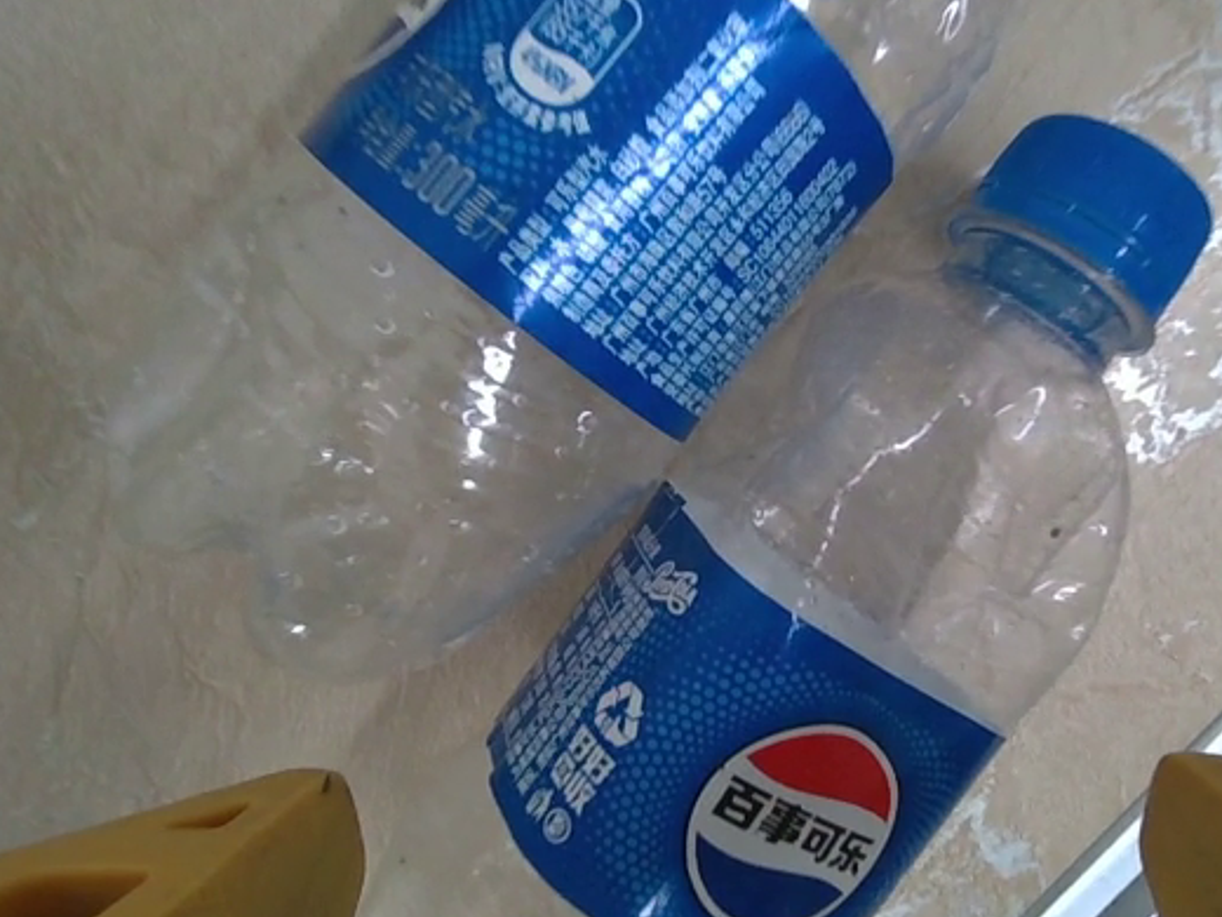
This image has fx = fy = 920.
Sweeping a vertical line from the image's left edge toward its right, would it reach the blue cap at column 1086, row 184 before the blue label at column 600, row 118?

No.

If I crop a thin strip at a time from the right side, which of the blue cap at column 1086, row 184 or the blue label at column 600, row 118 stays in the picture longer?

The blue label.

